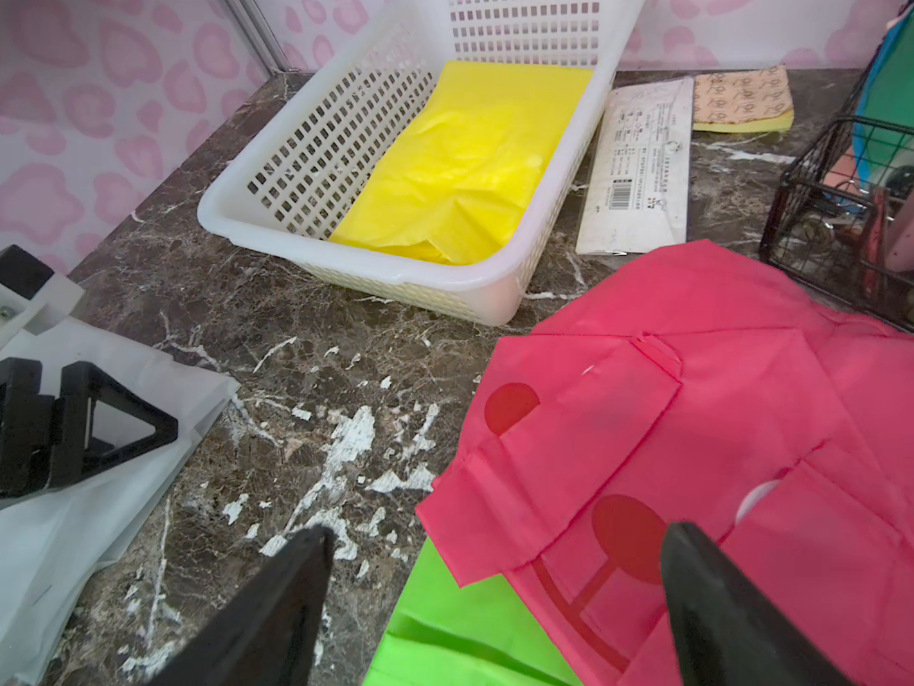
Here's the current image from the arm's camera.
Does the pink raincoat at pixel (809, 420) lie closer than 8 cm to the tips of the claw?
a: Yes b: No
b: No
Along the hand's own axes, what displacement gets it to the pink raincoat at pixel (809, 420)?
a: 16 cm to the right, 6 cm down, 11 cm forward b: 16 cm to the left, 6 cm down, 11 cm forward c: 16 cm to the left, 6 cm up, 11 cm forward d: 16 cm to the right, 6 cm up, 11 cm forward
a: 16 cm to the right, 6 cm down, 11 cm forward
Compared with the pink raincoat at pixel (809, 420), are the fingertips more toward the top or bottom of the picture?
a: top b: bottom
b: bottom
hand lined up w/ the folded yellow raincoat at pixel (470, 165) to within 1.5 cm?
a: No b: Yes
a: No
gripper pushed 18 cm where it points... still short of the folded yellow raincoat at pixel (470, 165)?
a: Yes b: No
a: Yes
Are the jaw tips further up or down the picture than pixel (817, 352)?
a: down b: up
a: down
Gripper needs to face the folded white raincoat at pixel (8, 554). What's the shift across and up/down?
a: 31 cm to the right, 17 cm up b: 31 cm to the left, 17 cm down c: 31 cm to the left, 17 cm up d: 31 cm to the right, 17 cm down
b: 31 cm to the left, 17 cm down
